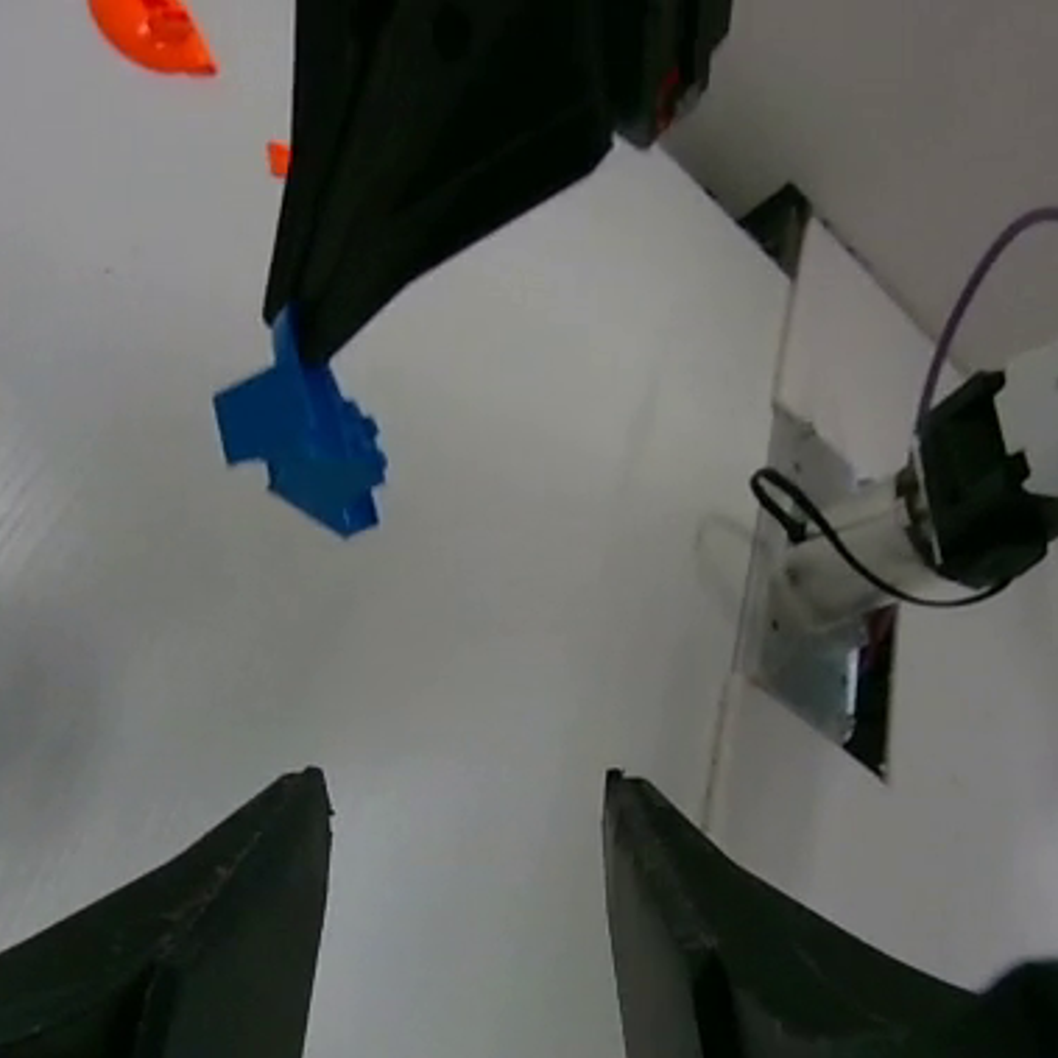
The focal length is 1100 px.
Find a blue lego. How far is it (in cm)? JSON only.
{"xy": [286, 420], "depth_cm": 20.6}
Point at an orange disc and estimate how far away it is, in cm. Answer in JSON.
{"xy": [174, 37], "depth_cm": 46.0}
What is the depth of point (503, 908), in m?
0.435
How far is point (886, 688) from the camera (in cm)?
65.9
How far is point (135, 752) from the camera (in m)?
0.361
